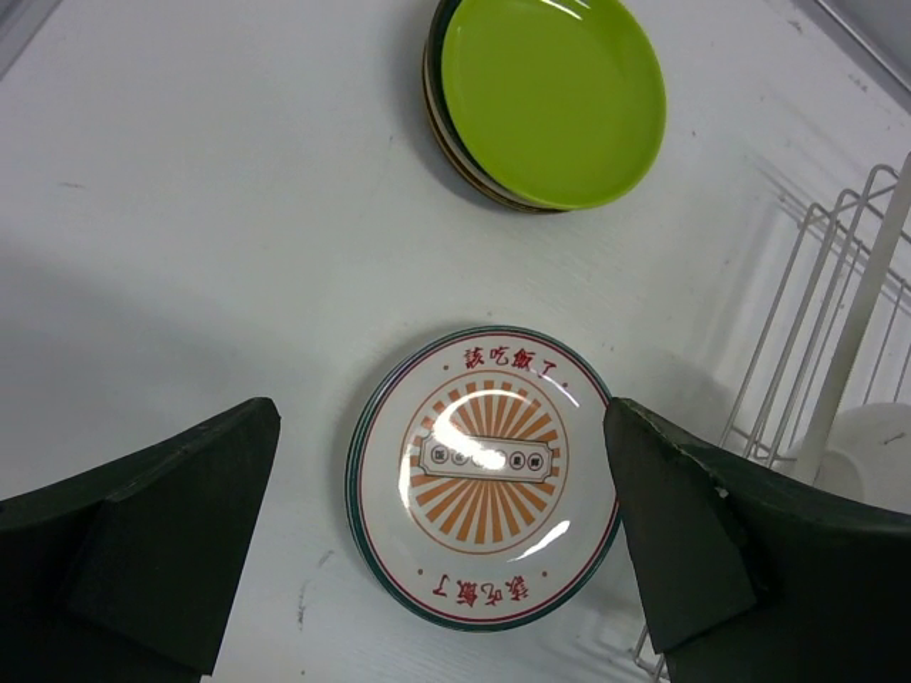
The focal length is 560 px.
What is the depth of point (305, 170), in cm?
32.2
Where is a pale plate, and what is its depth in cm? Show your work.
Location: (481, 497)
Endpoints: (468, 331), (491, 629)
Size in pixels = √((491 − 468)² + (629 − 331)²) = 299 px
True size ≈ 17.5 cm
Distance = focal length × true size ÷ size in pixels = 560 × 17.5 ÷ 299 = 32.8 cm
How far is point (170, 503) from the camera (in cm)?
9.5
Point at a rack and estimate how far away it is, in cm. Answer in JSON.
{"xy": [799, 337], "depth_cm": 43.6}
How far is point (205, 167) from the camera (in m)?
0.305
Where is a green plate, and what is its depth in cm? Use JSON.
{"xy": [555, 86], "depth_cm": 35.4}
